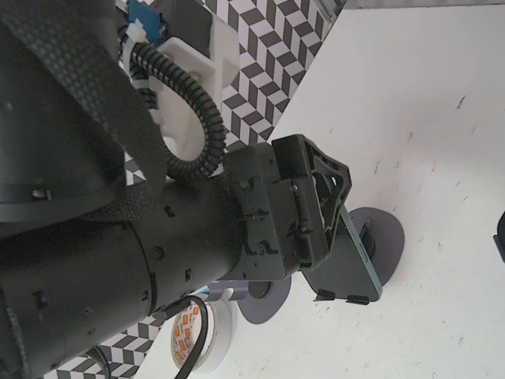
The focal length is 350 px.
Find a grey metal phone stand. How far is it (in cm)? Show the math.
Position in the image: (389, 241)
Opposite edges: (370, 207), (396, 266)
Size in the image = √((396 − 370)² + (266 − 207)²) = 64 px
Physical size ≈ 6.5 cm
Distance from the camera = focal length × physical size / size in the image = 350 × 6.5 / 64 = 35.5 cm
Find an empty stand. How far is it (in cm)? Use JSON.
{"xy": [258, 295], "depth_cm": 41.8}
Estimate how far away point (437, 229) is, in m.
0.314
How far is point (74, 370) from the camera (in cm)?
55.1
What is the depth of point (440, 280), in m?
0.299
